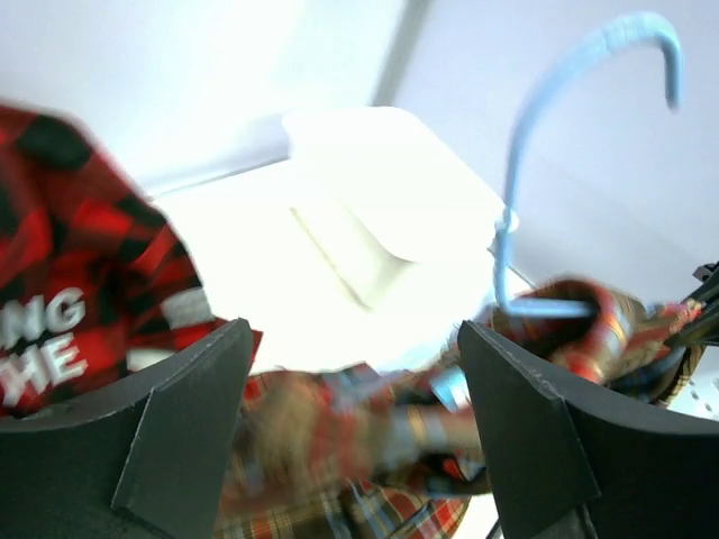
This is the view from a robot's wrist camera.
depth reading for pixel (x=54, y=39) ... 49.9 centimeters
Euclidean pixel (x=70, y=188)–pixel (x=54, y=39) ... 33.5 centimeters
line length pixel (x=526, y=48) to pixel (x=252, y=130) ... 52.9 centimeters
